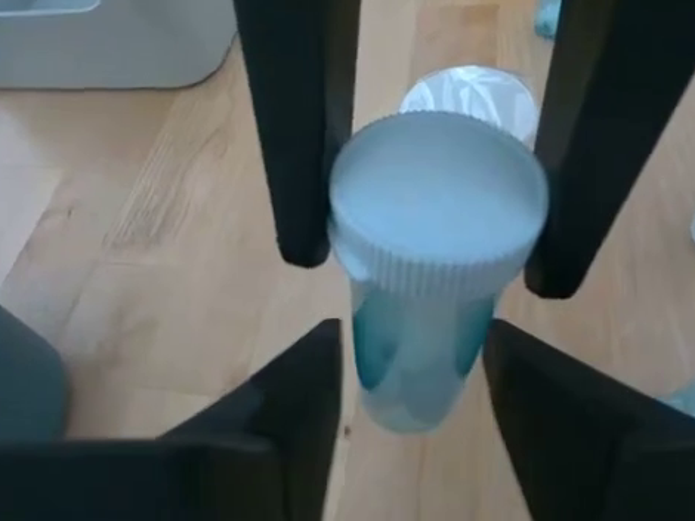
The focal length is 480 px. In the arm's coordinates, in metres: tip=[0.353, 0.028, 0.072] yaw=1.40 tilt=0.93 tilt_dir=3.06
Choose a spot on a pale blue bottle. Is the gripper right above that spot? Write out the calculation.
Pale blue bottle: at (405, 351)
Spot straight below the gripper: (416, 343)
Gap right in the picture: about 0.000 m
Gap up in the picture: about -0.015 m
Picture right, in the arm's axes = (cos(yaw), sin(yaw)) = (cos(1.40), sin(1.40)) = (0.170, 0.985)
Picture up, in the arm's axes = (-sin(yaw), cos(yaw)) = (-0.985, 0.170)
Move = gap right * picture right + gap up * picture up = 0.000 * (0.170, 0.985) + (-0.015) * (-0.985, 0.170) = (0.015, -0.003) m
Target = tip + move = (0.353, 0.028) + (0.015, -0.003) = (0.368, 0.025) m
Length of the move = sqrt(0.015^2 + (-0.003)^2) = 0.015 m
Lined up (within 0.02 m)? 0.015 < 0.02, so yes
